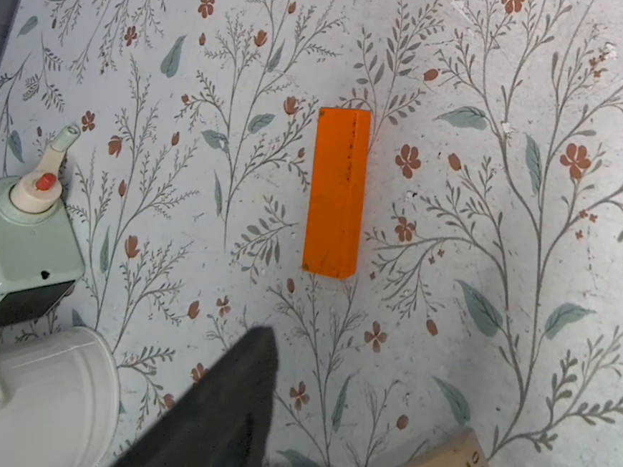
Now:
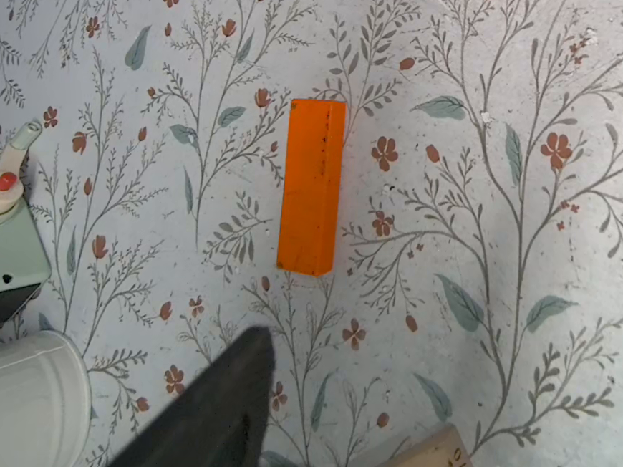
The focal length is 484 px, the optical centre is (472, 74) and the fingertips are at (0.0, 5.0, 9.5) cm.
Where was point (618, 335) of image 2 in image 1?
out of view
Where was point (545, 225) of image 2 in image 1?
[563, 234]
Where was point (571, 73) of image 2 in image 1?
[590, 86]
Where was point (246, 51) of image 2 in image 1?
[276, 60]
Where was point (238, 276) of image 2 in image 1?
[264, 277]
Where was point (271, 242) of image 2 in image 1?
[297, 245]
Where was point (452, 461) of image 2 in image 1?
[470, 464]
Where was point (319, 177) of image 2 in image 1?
[345, 183]
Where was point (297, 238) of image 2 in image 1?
[322, 241]
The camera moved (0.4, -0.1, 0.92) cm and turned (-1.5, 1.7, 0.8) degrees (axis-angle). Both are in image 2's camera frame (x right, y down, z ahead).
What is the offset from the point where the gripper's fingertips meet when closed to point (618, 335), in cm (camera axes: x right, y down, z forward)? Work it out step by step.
In image 1: out of view, so can't triangulate
Depth ≈ 21.7 cm
Right of the camera ≈ 6.6 cm
Down from the camera ≈ 11.0 cm
From the fingertips = (right, down, depth) − fingertips = (6.6, 11.0, 21.7) − (0.0, 5.0, 9.5) = (6.6, 6.0, 12.2) cm
Between the fingers? no
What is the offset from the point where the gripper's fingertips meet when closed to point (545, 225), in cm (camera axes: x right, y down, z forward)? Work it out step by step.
In image 1: (563, 234)
Lens distortion: small
Without the rotation = (563, 234) rotated by (1.5, -1.7, -0.8) degrees = (550, 218)
Disparity in y = 218 − 225 = -7 px, too small to triangulate
Depth ≈ 23.3 cm
Right of the camera ≈ 3.5 cm
Down from the camera ≈ 6.8 cm
From the fingertips = (right, down, depth) − fingertips = (3.5, 6.8, 23.3) − (0.0, 5.0, 9.5) = (3.5, 1.8, 13.8) cm
Between the fingers? no
